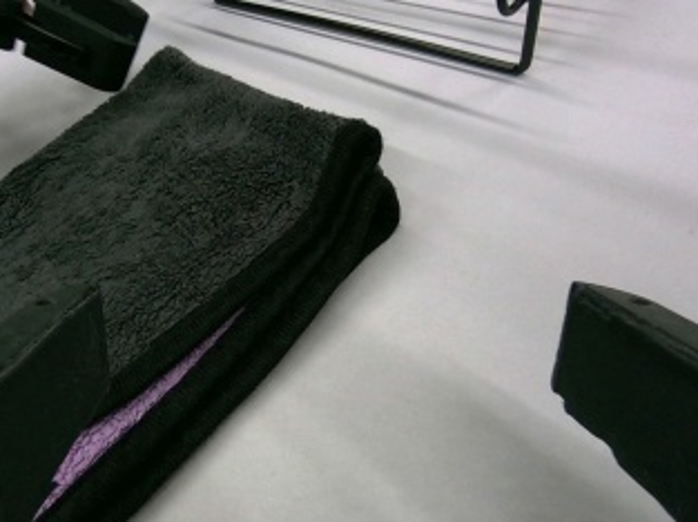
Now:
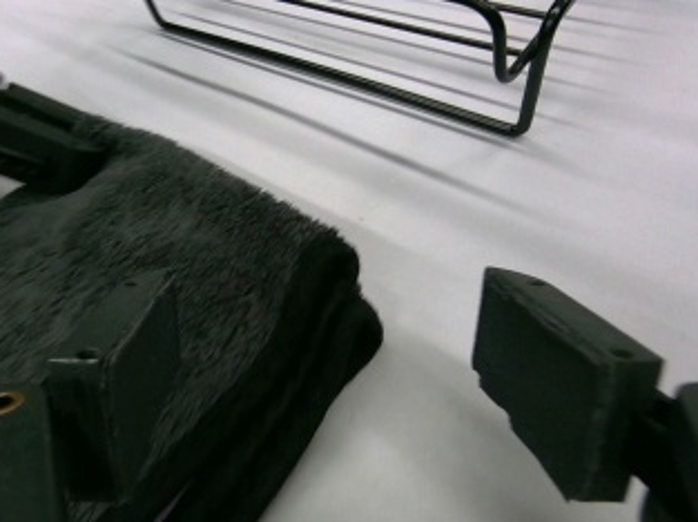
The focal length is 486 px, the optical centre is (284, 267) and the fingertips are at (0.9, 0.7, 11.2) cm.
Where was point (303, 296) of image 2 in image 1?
[336, 174]
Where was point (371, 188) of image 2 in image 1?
[393, 116]
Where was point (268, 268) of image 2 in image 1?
[308, 158]
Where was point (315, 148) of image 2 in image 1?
[346, 88]
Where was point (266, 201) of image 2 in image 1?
[308, 111]
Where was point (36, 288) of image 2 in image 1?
[117, 183]
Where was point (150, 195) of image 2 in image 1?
[210, 114]
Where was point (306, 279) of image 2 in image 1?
[340, 156]
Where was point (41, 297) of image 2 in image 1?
[121, 189]
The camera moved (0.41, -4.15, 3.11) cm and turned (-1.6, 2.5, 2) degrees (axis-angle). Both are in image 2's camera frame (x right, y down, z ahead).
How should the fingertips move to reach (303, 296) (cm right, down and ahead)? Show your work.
In image 1: (336, 174)
Lens distortion: small
Without the rotation = (336, 174) rotated by (1.6, -2.5, -2) degrees = (311, 159)
Shift in y = 159 - 296 = -137 px
Pixels from centre = 159 - 267 = -108 px
Depth = (focal length * move down - pixels from centre * move ahead) / shift = (486 * (-4.15) - (-108) * 3.11) / (-137) = (-2016.9 - (-335.88)) / (-137) = -1681.02 / (-137) = 12.3 cm
Right of the camera = (x - centre x) * depth / focal length = (303 - 284) * 12.3 / 486 = 0.5 cm
Down from the camera = (y - centre y) * depth / focal length = (296 - 267) * 12.3 / 486 = 0.7 cm
From the fingertips = (right, down, depth) - fingertips = (0.5, 0.7, 12.3) - (0.9, 0.7, 11.2) = (-0.4, 0.0, 1.1) cm
Is that point where the fingertips would close? maybe
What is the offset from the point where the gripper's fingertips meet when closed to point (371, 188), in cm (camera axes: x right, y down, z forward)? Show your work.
In image 1: (393, 116)
Lens distortion: small
Without the rotation = (393, 116) rotated by (1.6, -2.5, -2) degrees = (366, 99)
Shift in y = 99 - 188 = -89 px
Pixels from centre = 99 - 267 = -168 px
Depth = (focal length * move down - pixels from centre * move ahead) / shift = (486 * (-4.15) - (-168) * 3.11) / (-89) = (-2016.9 - (-522.48)) / (-89) = -1494.42 / (-89) = 16.8 cm
Right of the camera = (x - centre x) * depth / focal length = (371 - 284) * 16.8 / 486 = 3.0 cm
Down from the camera = (y - centre y) * depth / focal length = (188 - 267) * 16.8 / 486 = -2.7 cm
From the fingertips = (right, down, depth) - fingertips = (3.0, -2.7, 16.8) - (0.9, 0.7, 11.2) = (2.1, -3.4, 5.6) cm
Is that point where the fingertips would close? no
